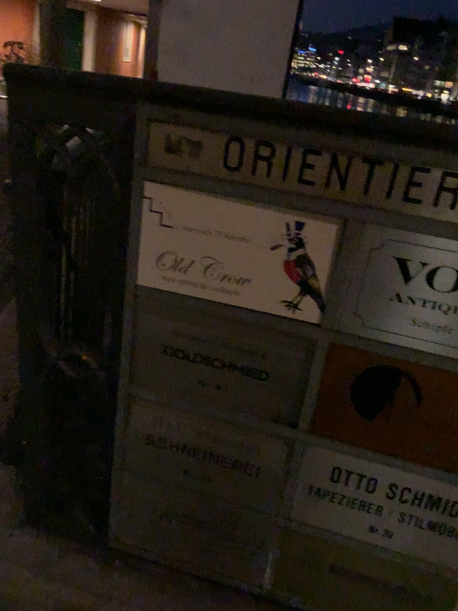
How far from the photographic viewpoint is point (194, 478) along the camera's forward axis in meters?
1.03

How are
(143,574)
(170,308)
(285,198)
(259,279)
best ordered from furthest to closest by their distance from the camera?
(143,574)
(170,308)
(259,279)
(285,198)

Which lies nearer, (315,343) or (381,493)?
(315,343)

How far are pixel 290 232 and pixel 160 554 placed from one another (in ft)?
2.54

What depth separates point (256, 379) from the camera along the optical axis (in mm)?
928

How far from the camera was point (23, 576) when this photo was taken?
1148mm

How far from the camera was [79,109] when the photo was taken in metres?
0.85

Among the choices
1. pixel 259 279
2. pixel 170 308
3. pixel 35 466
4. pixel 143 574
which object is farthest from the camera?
pixel 35 466

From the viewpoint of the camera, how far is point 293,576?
1053 mm

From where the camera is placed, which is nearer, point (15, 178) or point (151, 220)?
point (151, 220)

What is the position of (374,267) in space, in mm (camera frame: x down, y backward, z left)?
(-58, -782, -218)

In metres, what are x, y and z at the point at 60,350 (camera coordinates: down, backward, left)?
(0.09, -1.09, 0.35)

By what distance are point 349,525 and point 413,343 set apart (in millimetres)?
388

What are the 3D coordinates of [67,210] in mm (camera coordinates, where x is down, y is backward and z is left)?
(-312, -1706, 531)

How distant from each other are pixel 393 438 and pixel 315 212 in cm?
40

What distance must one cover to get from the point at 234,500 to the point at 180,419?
197mm

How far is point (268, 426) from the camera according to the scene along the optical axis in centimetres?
95

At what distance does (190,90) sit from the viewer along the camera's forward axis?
0.77 meters

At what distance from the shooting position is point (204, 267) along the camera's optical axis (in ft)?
2.82

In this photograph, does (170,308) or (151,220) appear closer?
(151,220)

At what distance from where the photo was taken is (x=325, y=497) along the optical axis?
965 millimetres

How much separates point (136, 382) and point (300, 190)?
19.0 inches

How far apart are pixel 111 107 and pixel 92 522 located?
1.13m
